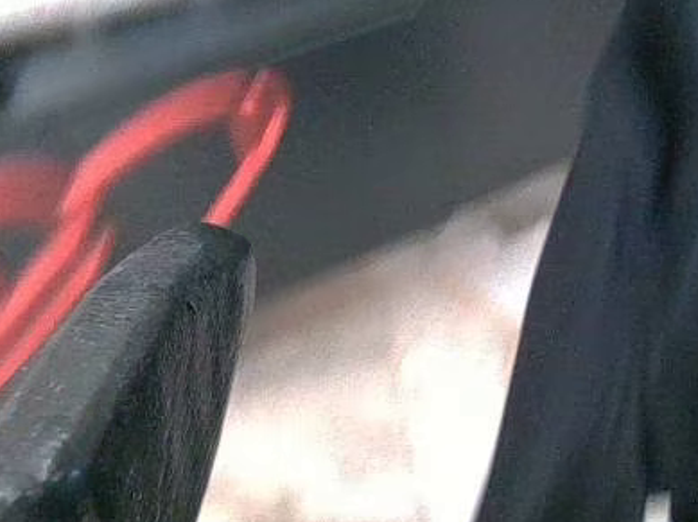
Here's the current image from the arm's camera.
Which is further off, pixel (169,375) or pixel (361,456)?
Pixel (361,456) is further away.
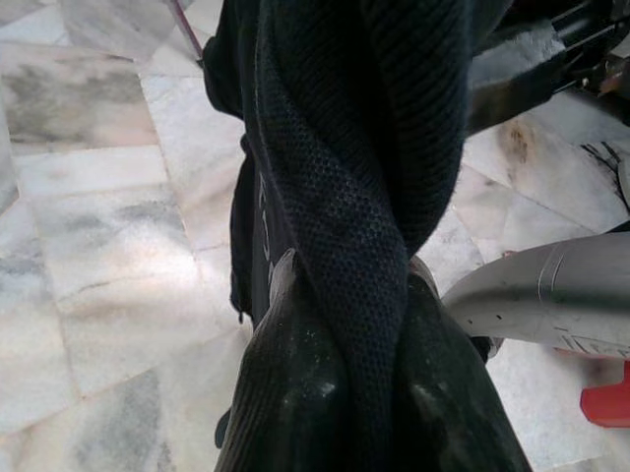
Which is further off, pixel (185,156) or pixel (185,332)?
Pixel (185,156) is further away.
